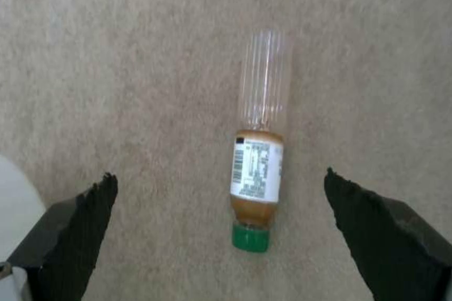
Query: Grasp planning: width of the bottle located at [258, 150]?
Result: 4.8 centimeters.
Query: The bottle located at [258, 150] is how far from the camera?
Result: 25.1 centimeters.
